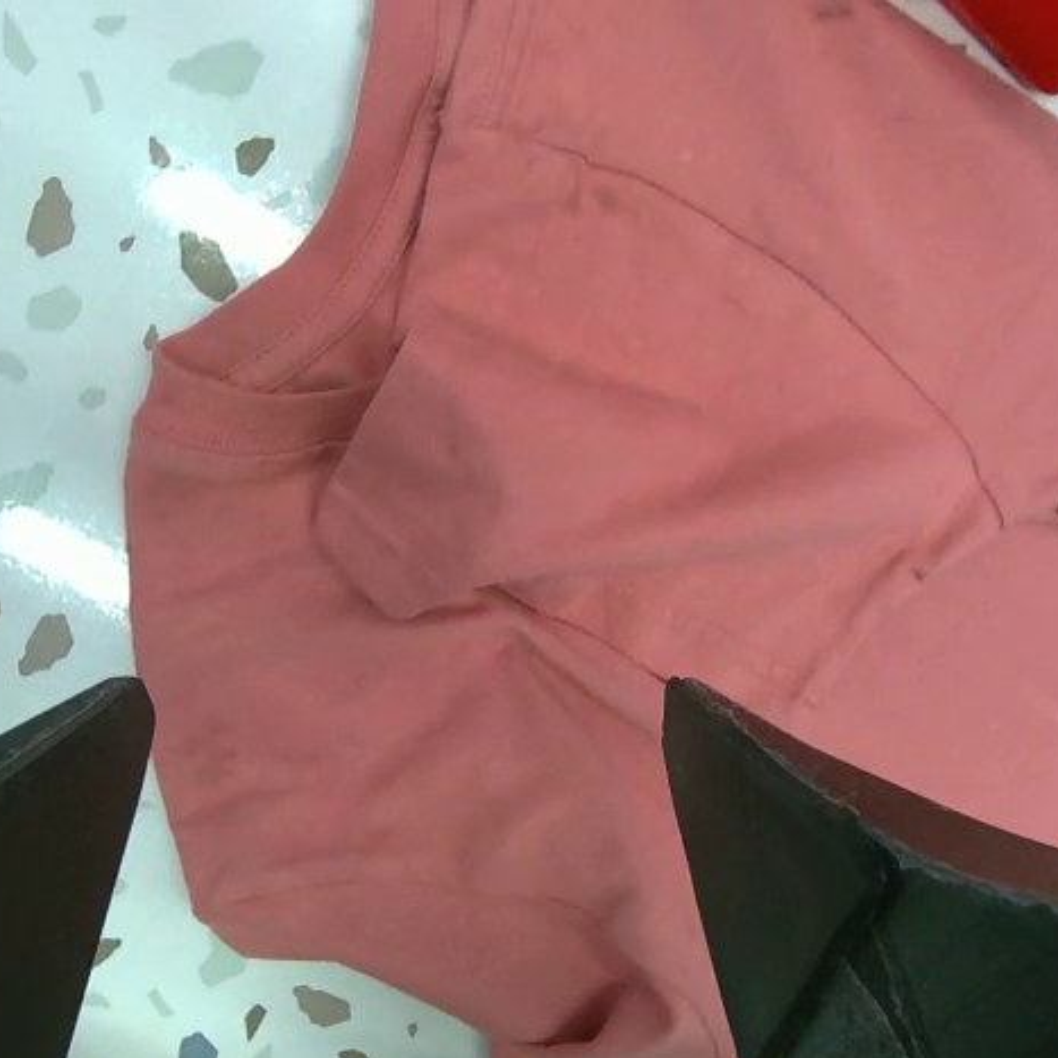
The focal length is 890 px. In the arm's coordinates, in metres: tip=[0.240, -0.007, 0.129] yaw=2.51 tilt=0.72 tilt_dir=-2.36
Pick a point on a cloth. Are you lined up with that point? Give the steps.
Cloth: pixel (705, 338)
Going straight down, the gripper lands at: (369, 587)
Gap right in the picture: about 0.103 m
Gap up in the picture: about 0.073 m
Picture right, in the arm's axes = (cos(yaw), sin(yaw)) = (cos(2.51), sin(2.51)) = (-0.807, 0.590)
Picture up, in the arm's axes = (-sin(yaw), cos(yaw)) = (-0.590, -0.807)
Move = gap right * picture right + gap up * picture up = 0.103 * (-0.807, 0.590) + 0.073 * (-0.590, -0.807) = (-0.126, 0.002) m
New position = tip + move = (0.240, -0.007) + (-0.126, 0.002) = (0.114, -0.005) m
Distance to move = sqrt((-0.126)^2 + 0.002^2) = 0.126 m
Lined up (within 0.02 m)? 0.126 >= 0.02, so no
